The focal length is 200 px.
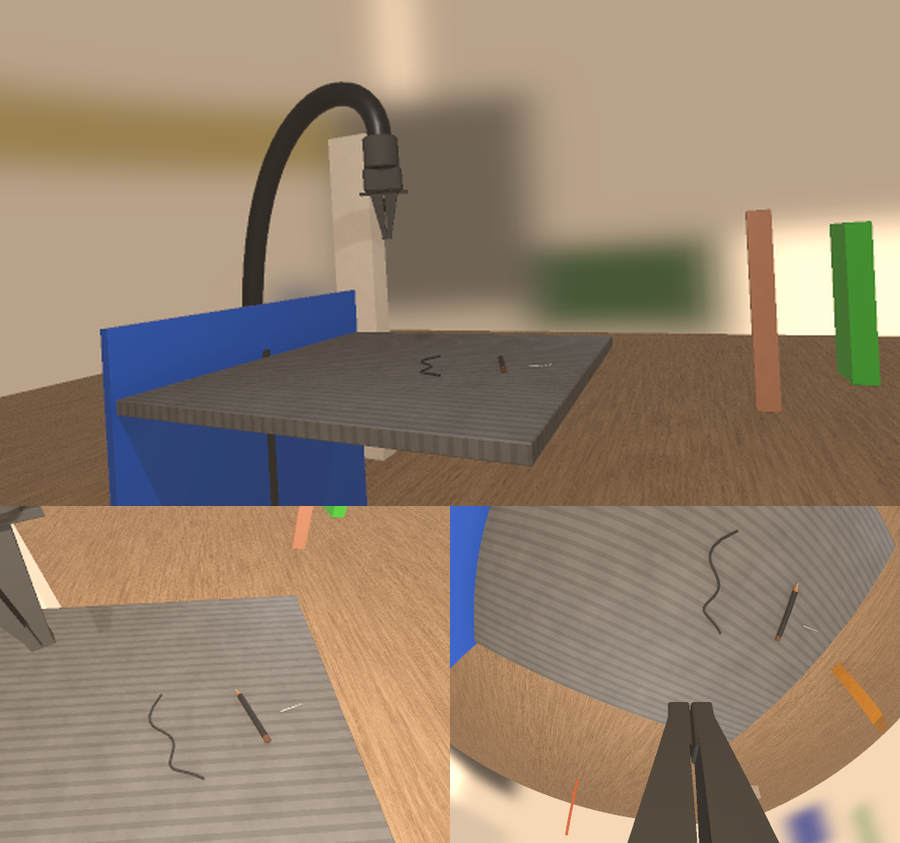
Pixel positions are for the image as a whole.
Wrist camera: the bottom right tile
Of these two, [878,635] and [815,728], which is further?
[815,728]

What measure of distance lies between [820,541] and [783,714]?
1.621 m

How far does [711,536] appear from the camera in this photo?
26.9 centimetres

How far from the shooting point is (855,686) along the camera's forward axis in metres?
1.061

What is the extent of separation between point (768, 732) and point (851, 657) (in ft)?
3.405

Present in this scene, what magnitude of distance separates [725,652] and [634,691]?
0.220m

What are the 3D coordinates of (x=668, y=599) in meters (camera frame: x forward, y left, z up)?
(0.335, 0.011, 0.129)

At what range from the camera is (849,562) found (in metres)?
0.270

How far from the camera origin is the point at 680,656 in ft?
1.331

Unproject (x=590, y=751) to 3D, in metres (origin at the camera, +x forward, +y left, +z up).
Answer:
(1.832, 0.850, -0.774)

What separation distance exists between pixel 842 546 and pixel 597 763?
2.449 metres

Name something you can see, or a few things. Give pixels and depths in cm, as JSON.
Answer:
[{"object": "marker", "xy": [786, 613], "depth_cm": 34.1}]

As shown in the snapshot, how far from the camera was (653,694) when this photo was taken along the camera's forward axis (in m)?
0.465

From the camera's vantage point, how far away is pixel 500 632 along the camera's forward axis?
342mm

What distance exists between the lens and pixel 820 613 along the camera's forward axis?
34.8cm

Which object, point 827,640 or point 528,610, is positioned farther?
point 827,640

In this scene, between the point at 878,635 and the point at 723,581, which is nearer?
the point at 723,581

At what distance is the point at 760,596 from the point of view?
0.331 meters
